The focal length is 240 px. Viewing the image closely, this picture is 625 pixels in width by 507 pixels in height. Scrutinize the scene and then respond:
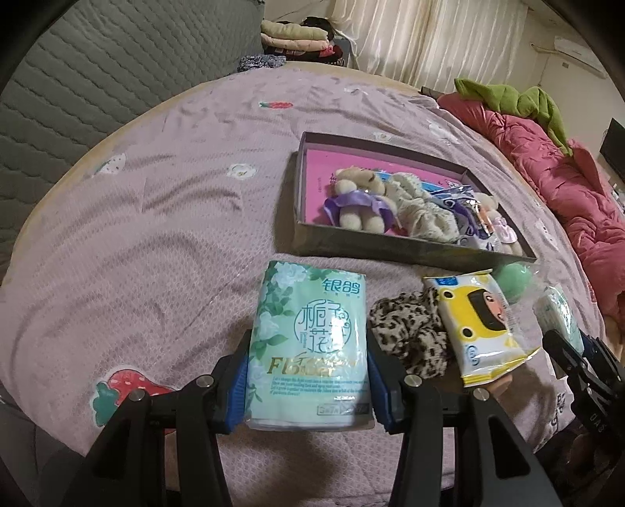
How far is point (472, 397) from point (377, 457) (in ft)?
0.318

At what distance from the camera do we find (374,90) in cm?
68.2

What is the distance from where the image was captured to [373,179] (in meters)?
0.222

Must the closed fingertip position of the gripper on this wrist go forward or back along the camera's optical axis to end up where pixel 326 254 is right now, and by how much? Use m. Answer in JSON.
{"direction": "forward", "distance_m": 0.068}

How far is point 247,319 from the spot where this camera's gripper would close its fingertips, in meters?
0.052

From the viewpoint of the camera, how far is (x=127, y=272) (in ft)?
0.509

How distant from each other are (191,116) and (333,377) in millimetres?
514

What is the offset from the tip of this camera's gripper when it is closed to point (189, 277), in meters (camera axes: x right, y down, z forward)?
(-0.092, -0.031, 0.037)

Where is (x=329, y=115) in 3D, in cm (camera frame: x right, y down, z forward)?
(4.2, -33.1, 42.6)

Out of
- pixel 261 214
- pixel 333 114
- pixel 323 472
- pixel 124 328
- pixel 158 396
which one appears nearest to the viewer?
pixel 158 396

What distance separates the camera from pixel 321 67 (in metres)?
1.054

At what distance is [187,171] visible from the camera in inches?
9.82

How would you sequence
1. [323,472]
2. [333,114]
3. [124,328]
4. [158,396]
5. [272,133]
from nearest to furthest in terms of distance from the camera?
[158,396] → [323,472] → [124,328] → [272,133] → [333,114]

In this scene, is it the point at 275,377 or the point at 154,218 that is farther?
the point at 154,218

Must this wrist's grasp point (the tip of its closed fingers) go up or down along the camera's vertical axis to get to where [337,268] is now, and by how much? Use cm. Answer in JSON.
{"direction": "up", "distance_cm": 3.8}

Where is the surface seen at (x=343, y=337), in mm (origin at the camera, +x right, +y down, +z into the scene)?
(14, 27, 96)

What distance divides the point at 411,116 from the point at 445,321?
63.3 centimetres

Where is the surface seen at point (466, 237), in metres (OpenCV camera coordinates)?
(0.159, -0.036, 0.205)

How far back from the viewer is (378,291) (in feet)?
0.632

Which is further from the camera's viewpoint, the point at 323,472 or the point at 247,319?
the point at 247,319

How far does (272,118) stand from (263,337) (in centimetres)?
43.7

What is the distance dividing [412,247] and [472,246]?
8.1cm

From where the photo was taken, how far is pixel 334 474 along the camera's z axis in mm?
110

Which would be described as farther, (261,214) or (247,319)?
(261,214)

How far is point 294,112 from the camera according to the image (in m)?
0.416

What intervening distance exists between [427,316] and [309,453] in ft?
0.407

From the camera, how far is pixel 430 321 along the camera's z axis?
0.156 metres
